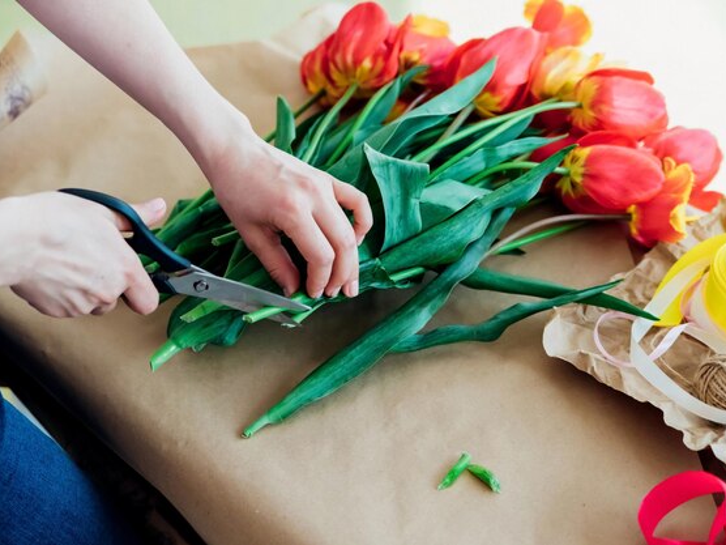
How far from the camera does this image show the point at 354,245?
61 centimetres

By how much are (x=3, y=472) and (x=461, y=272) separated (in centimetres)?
41

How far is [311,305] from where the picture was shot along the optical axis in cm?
66

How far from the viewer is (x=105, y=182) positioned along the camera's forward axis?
0.88m

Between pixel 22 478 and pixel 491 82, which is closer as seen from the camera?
pixel 22 478

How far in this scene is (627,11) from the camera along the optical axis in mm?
1490

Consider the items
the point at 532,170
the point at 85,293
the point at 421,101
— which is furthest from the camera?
the point at 421,101

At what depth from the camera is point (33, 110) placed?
3.13 feet

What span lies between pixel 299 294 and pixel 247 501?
17 cm

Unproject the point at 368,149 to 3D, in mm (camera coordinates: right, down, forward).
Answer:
(5, -98, 623)

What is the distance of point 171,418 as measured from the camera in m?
0.65

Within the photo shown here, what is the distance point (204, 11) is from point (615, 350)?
1.49m

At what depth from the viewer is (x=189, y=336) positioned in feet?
2.14

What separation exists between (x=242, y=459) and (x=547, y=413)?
0.82 feet

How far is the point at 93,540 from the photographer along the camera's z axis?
66 centimetres

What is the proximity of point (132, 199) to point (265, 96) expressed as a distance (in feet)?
0.72

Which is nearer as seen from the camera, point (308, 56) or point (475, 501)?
point (475, 501)

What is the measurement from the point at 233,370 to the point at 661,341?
364 millimetres

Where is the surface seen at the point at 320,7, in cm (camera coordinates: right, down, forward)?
(-6, -37, 107)

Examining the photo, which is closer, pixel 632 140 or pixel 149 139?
pixel 632 140

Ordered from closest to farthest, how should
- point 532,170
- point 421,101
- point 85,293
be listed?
point 85,293
point 532,170
point 421,101

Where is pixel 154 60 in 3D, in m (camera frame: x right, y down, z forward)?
(-0.17, -0.17, 0.63)

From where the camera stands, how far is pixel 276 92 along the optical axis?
0.96m
